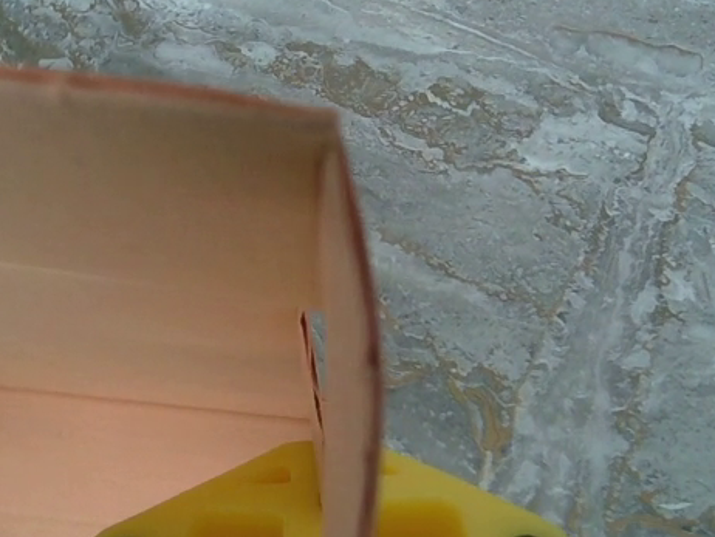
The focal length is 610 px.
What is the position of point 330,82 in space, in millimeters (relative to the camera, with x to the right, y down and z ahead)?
(-12, -84, 269)

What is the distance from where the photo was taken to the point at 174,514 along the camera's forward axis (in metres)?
0.070

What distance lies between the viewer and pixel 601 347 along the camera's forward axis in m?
0.232

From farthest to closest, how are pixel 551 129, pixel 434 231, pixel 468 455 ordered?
pixel 551 129
pixel 434 231
pixel 468 455

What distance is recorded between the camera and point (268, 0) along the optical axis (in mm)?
285

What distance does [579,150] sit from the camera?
26.3 cm

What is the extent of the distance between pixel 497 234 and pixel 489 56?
3.55 inches

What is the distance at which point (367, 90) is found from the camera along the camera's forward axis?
26.9 cm

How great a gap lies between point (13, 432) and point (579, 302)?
0.677ft

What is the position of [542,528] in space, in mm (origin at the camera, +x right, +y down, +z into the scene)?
(20, 28, 68)

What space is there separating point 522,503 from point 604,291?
0.086m

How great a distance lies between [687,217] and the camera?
0.254m

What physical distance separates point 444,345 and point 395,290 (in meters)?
0.028

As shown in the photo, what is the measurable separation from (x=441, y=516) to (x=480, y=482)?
0.493 feet

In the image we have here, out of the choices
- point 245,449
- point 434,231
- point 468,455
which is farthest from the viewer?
point 434,231

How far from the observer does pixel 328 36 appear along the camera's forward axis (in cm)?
27.9

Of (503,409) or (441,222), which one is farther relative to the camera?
(441,222)

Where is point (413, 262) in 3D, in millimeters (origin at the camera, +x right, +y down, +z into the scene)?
(22, -3, 241)

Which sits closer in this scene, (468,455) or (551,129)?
(468,455)

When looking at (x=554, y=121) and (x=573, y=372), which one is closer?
(x=573, y=372)

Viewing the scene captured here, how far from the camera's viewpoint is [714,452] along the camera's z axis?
221 millimetres

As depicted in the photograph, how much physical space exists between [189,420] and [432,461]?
0.084m

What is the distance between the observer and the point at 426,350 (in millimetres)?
228
